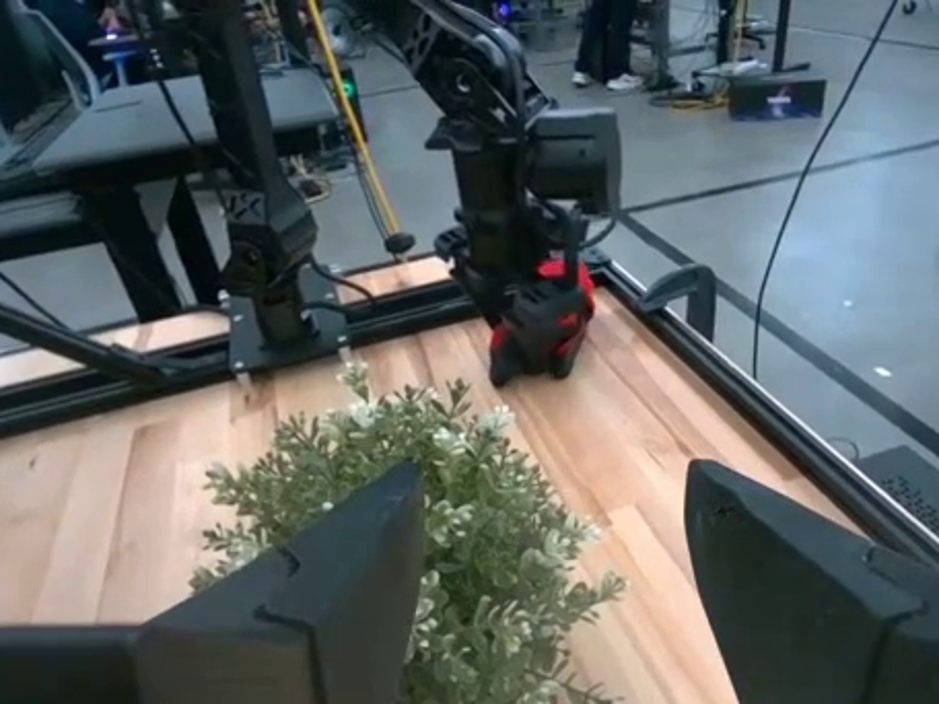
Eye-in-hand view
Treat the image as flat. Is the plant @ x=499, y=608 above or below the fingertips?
Below.
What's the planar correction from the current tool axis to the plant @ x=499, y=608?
Left 10 mm; down 111 mm.
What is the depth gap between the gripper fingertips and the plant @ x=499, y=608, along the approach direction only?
104 mm.
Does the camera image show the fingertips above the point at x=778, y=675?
Yes.
